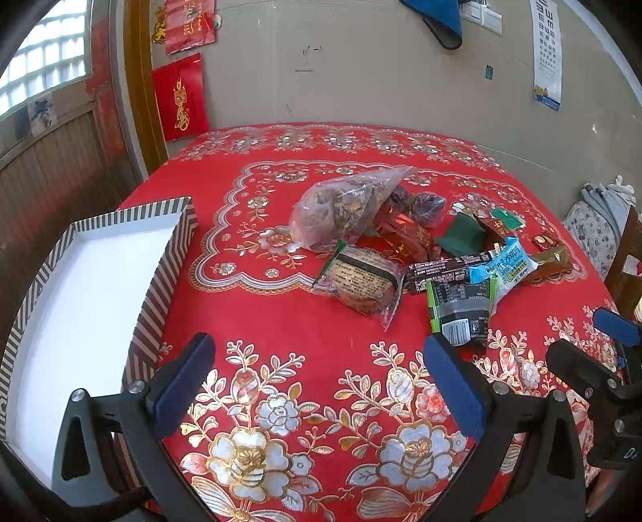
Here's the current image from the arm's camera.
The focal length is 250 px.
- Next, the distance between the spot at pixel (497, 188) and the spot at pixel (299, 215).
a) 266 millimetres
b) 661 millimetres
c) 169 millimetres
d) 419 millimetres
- d
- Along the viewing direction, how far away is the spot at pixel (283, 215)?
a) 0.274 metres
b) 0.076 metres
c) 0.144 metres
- a
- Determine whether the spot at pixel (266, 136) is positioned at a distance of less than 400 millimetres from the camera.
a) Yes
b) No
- b
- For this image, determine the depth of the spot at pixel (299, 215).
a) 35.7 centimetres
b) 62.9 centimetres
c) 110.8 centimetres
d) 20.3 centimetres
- d
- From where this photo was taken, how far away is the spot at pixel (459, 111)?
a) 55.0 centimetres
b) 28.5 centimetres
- a
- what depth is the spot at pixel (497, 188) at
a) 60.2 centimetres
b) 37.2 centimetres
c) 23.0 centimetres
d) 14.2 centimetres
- b
